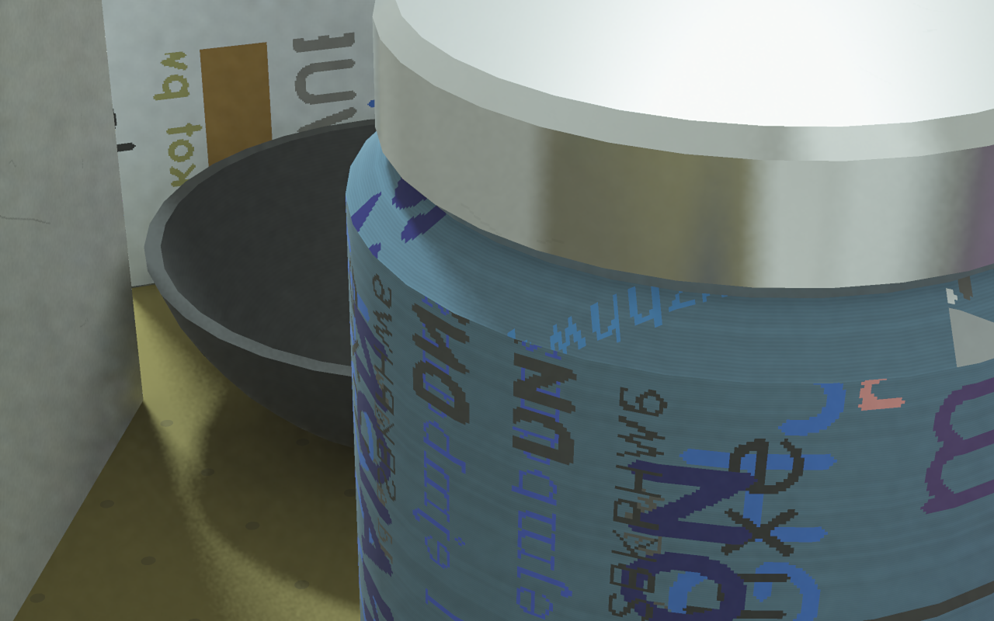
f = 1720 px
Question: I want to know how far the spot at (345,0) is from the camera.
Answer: ~36.1cm

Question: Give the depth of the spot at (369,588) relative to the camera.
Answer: ~18.0cm

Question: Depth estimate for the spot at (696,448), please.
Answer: ~14.1cm

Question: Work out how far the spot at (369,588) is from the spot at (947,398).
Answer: ~6.7cm

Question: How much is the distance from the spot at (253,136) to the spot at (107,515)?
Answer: ~10.0cm

